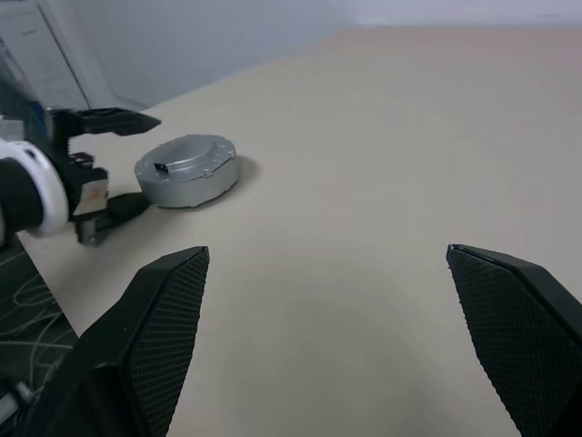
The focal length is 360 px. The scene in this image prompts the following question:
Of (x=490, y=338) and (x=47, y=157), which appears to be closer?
(x=490, y=338)

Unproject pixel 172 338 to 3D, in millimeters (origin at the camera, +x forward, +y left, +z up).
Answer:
(74, 23, -25)

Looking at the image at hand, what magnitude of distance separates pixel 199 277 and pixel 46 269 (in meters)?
0.271

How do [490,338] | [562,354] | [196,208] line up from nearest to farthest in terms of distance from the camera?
1. [562,354]
2. [490,338]
3. [196,208]

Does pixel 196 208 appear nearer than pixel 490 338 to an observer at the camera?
No

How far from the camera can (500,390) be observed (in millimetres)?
77

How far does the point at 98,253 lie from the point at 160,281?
0.267m

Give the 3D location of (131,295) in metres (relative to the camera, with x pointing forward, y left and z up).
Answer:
(0.069, 0.030, -0.015)

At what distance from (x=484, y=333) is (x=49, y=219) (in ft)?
0.827

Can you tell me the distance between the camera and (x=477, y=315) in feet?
0.282

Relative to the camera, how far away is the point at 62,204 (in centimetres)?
23.7

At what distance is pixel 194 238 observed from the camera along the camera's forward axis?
294 mm

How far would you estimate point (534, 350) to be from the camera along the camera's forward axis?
6.6cm

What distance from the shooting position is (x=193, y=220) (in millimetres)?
315

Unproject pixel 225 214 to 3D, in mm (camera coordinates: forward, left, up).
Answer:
(313, 52, 4)

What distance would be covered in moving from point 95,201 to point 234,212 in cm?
10.8

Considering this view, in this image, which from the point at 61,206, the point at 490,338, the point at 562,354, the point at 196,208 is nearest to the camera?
the point at 562,354

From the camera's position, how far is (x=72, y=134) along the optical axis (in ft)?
0.854

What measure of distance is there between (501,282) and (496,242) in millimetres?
166

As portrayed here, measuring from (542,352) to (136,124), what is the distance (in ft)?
1.052

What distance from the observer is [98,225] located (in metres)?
0.322

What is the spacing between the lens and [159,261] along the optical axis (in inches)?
3.28
